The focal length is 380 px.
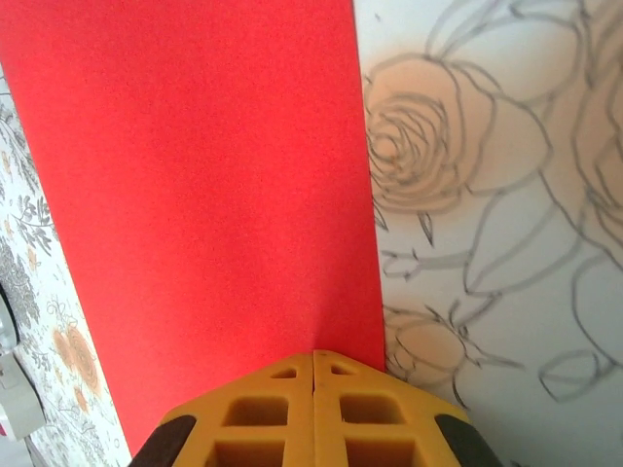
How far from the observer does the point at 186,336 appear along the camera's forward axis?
0.13 meters

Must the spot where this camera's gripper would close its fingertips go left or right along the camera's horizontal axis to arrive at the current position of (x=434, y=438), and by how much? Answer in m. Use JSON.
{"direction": "right", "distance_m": 0.018}

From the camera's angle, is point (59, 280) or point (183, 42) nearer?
point (183, 42)

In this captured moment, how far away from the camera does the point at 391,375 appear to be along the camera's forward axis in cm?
8.0

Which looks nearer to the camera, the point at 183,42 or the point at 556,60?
the point at 556,60

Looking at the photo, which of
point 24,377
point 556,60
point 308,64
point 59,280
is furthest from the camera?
point 24,377

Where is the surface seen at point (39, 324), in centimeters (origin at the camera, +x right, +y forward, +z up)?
(-21.3, 29.6, -7.1)

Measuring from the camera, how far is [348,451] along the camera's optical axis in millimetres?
59

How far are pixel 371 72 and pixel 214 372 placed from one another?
103 millimetres

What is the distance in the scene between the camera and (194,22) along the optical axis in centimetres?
8.4

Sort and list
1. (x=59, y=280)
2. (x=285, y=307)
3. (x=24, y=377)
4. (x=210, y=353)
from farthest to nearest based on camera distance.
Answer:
(x=24, y=377)
(x=59, y=280)
(x=210, y=353)
(x=285, y=307)

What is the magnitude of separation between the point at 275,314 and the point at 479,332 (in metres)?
0.05

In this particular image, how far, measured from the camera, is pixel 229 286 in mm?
105

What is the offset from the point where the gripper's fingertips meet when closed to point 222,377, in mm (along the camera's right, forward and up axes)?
(-29, 29, -12)

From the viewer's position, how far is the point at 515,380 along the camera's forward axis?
6.3 cm

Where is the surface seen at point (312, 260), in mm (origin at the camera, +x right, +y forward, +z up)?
(0, 83, -6)

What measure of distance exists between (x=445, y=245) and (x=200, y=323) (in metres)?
0.09

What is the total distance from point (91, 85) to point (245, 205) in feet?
0.23

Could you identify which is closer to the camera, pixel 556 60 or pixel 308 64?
pixel 556 60

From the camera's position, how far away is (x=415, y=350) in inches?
2.94

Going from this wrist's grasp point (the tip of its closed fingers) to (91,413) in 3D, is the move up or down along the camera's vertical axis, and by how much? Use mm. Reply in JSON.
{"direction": "down", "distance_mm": 90}

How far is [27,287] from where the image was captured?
0.29 metres

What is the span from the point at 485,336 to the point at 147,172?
9.9cm

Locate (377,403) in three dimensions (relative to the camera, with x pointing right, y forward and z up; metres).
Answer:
(0.012, 0.073, -0.032)

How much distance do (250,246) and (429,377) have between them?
50mm

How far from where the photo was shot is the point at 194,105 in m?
0.09

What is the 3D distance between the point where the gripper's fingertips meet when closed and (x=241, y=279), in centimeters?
3.0
